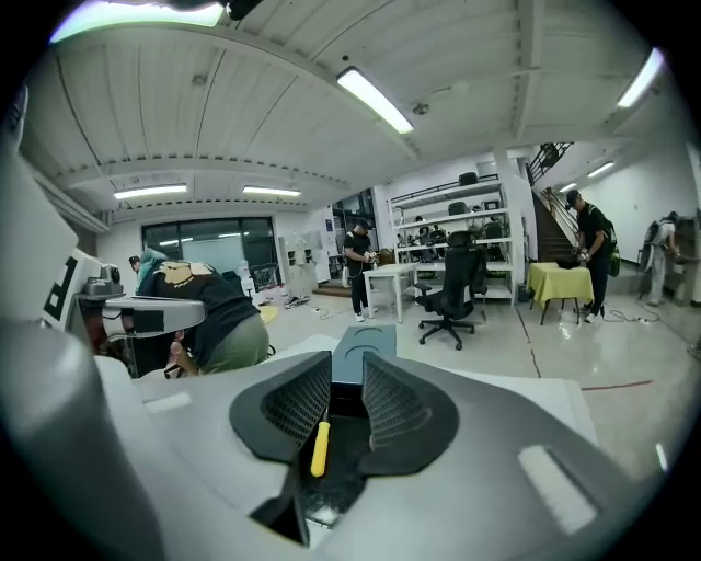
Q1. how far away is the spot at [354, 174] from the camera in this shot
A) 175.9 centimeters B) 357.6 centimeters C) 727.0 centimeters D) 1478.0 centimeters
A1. B

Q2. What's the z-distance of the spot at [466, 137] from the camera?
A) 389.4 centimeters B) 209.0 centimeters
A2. B

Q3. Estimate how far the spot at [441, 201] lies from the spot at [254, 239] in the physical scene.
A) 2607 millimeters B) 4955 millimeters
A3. B

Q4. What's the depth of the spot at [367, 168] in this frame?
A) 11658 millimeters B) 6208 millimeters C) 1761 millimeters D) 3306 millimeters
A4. D

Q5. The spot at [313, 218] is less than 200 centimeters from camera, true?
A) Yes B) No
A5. B

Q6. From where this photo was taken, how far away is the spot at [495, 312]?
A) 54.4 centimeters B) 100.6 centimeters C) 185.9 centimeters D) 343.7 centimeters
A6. C

